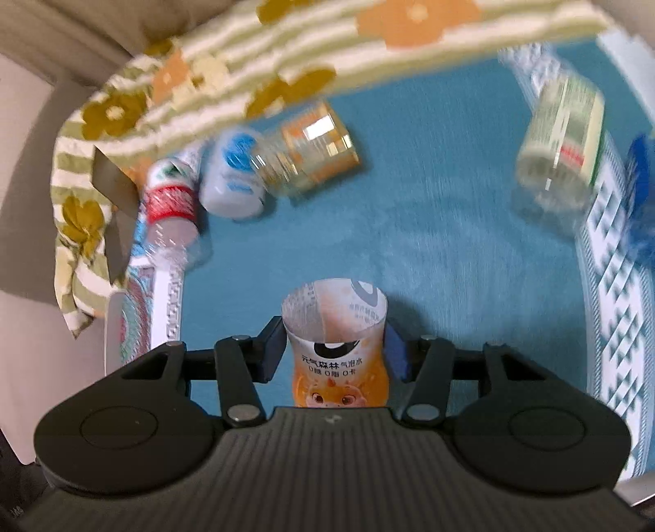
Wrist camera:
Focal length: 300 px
Estimate how far from the lens point x=540, y=184 is.

15.9 cm.

Which is the closer of the two, point x=317, y=291 or the orange cut-bottle cup at x=339, y=360?

The orange cut-bottle cup at x=339, y=360.

What's the as-the-crow-flies distance from the orange cut-bottle cup at x=339, y=360 to point x=247, y=176?

18.9 cm.

What's the camera's distance to point x=247, y=176?

25.3 cm.

Depth reading at point x=425, y=298?

21.1 cm.

